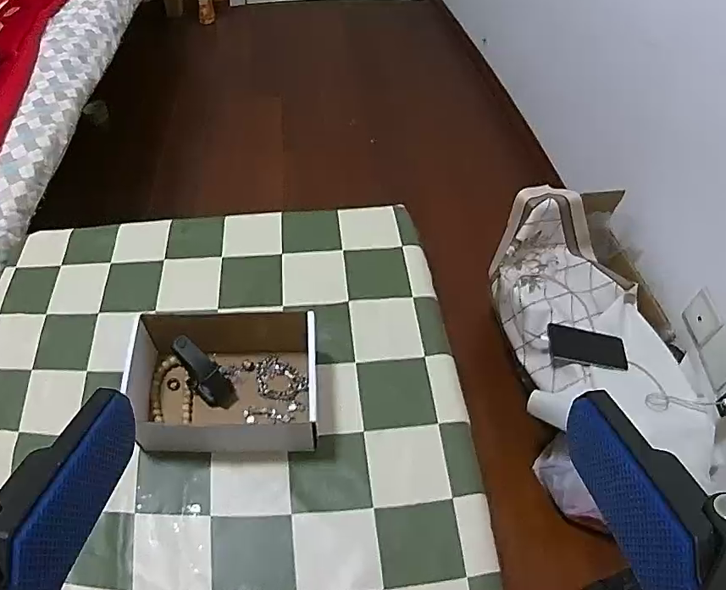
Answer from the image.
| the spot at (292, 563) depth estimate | 420 millimeters. |
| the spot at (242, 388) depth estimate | 522 millimeters. |
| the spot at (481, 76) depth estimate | 1753 millimeters. |
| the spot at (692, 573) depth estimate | 63 millimeters. |
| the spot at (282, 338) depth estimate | 534 millimeters. |
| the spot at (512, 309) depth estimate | 918 millimeters. |
